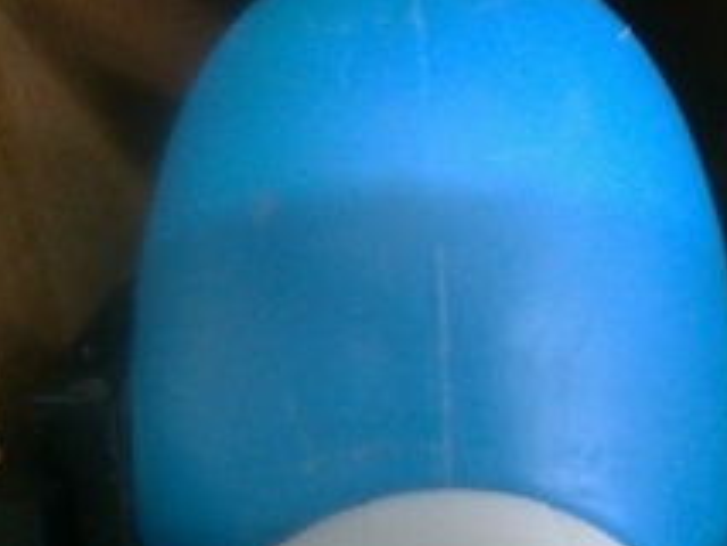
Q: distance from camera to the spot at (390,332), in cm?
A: 6.5
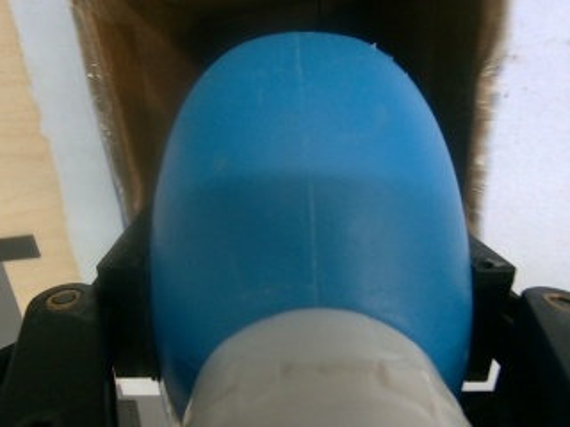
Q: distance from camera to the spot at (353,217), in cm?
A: 6.8
